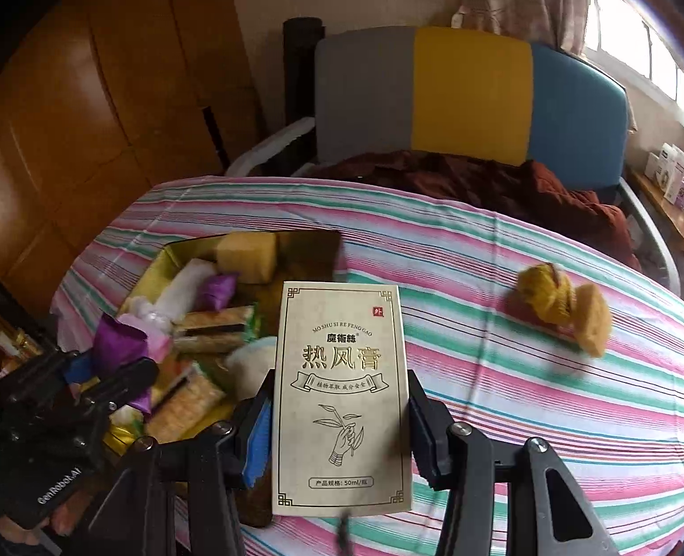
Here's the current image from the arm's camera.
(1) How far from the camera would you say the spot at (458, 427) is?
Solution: That's 72 millimeters.
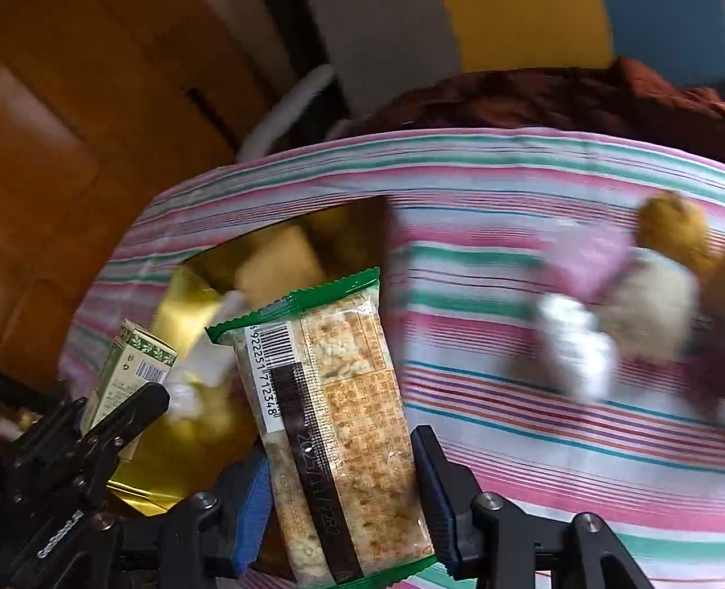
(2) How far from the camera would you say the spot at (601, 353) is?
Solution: That's 159 millimeters.
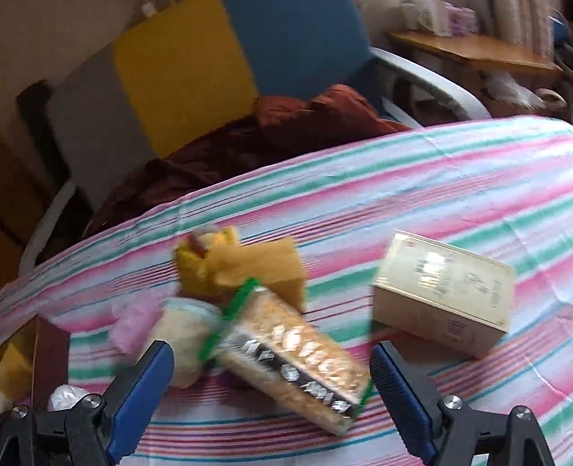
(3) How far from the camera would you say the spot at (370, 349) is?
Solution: That's 192 millimeters.
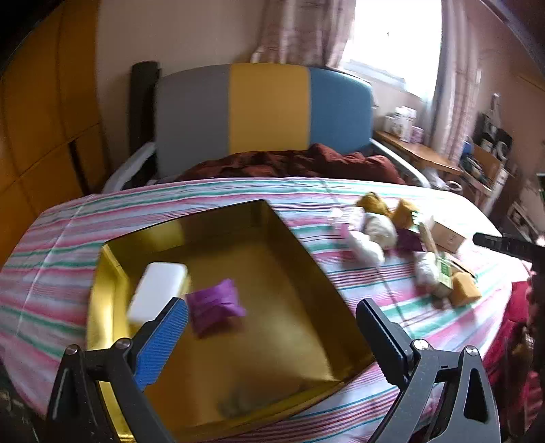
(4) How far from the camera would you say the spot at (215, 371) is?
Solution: That's 178 millimeters.
